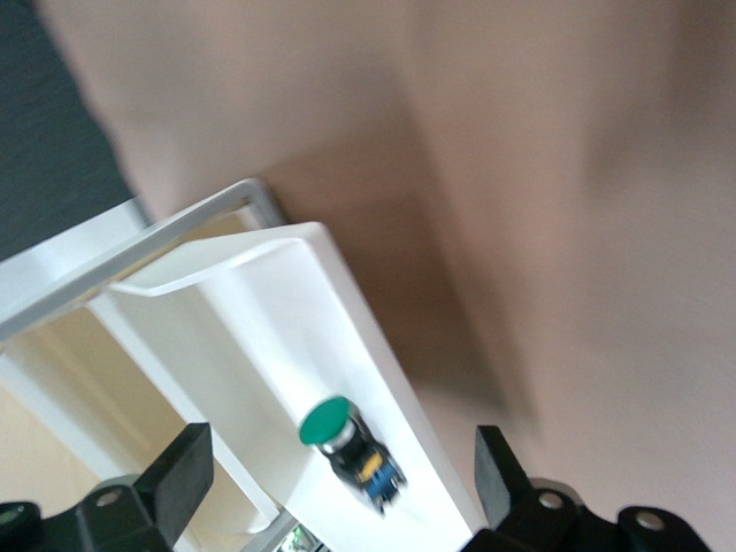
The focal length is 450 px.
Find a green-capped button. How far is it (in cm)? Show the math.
Position in the image: (323, 424)
Endpoints: (304, 443), (347, 400)
Apparent size = sqrt((347 - 304)**2 + (443 - 400)**2) = 61 px
Physical size ~ 4.1 cm
Depth = focal length * physical size / apparent size = 450 * 4.1 / 61 = 30.2 cm
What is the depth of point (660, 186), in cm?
16.0
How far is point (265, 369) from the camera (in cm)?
39.6
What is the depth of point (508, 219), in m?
0.218
